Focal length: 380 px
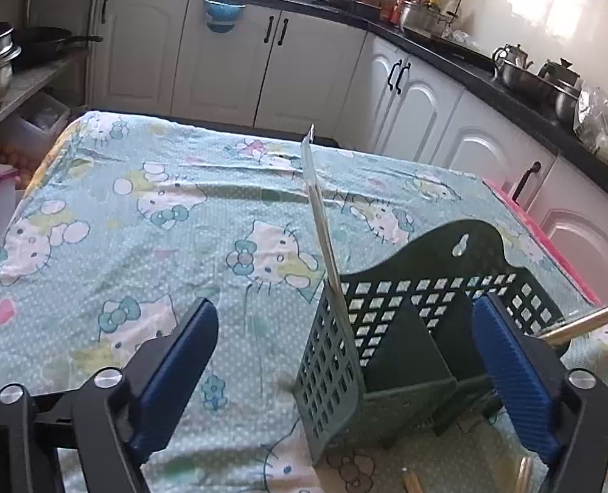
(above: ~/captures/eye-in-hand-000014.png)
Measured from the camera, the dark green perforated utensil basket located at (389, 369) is 10.0 in away.
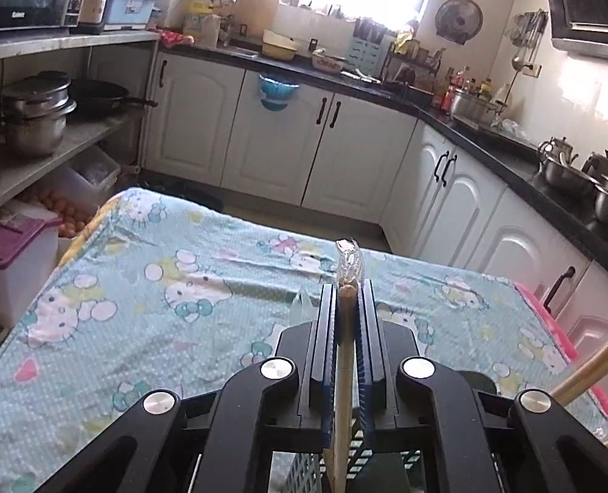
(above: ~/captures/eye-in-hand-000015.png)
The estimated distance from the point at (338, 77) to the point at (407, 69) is 21.1 in.
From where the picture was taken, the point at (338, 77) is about 65.0 in away.
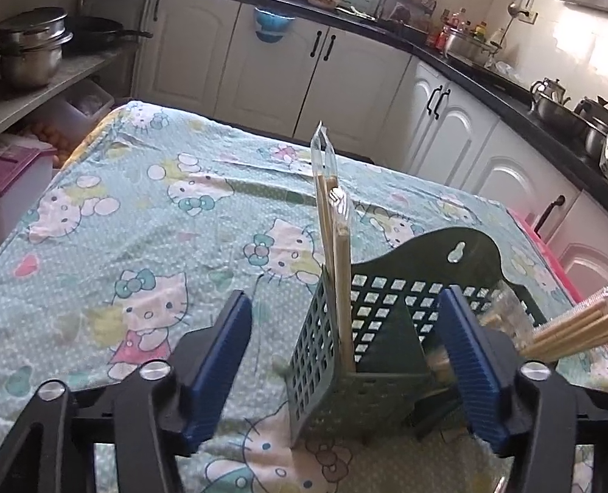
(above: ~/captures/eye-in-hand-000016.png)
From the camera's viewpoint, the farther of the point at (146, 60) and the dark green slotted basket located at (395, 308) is the point at (146, 60).
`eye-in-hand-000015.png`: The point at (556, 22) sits 48.2 in from the camera.
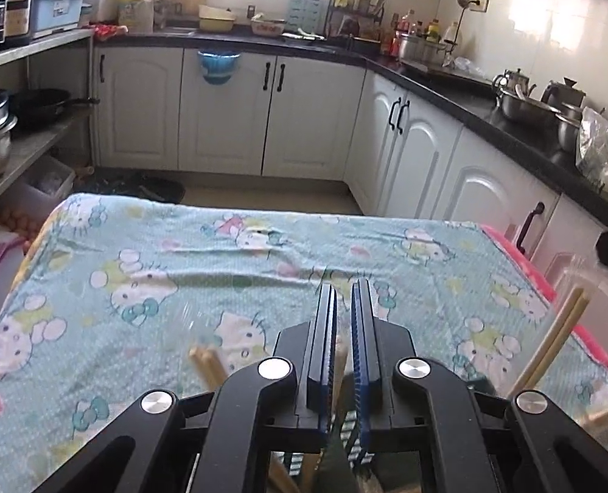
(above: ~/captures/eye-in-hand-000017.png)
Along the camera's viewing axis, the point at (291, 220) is 23.9 in out.
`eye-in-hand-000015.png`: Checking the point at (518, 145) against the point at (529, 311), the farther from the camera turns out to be the point at (518, 145).
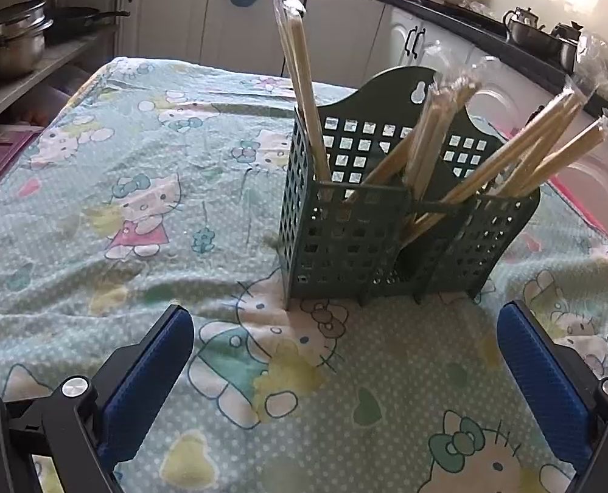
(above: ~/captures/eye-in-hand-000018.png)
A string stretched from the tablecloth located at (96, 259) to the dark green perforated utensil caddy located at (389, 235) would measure 8.6 in.
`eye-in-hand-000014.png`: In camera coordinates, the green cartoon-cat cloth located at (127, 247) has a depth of 13.6 in.
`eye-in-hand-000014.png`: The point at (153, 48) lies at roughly 54.8 in from the camera.
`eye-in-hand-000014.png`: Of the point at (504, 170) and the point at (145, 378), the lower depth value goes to the point at (145, 378).
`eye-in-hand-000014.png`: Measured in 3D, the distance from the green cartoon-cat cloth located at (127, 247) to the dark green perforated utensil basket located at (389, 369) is 10.5 in.
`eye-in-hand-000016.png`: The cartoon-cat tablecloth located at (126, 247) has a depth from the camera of 13.6 in.
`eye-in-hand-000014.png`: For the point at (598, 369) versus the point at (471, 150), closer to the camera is the point at (598, 369).
